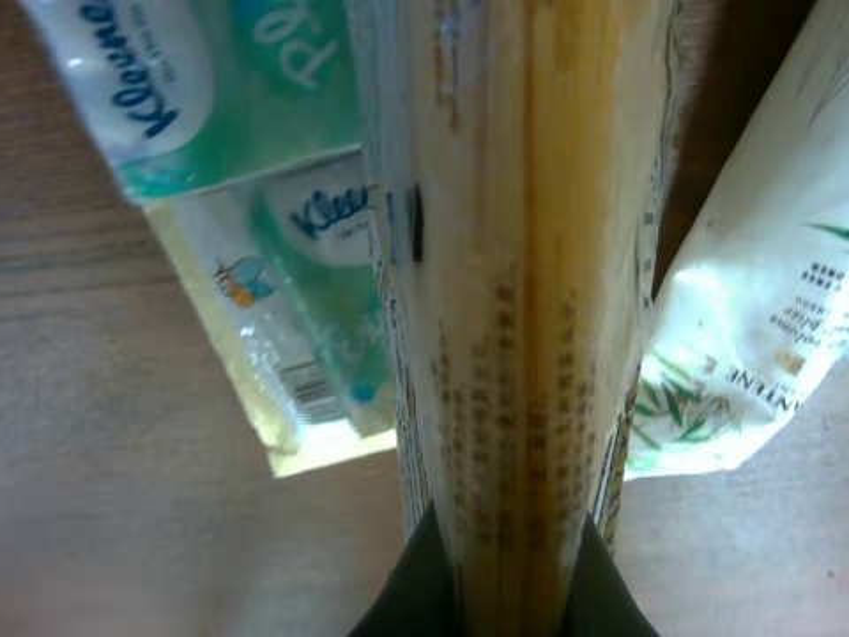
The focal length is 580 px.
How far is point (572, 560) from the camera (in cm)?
6.4
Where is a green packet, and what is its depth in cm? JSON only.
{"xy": [213, 80], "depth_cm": 12.6}
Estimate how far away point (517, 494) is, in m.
0.06
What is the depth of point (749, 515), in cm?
27.4
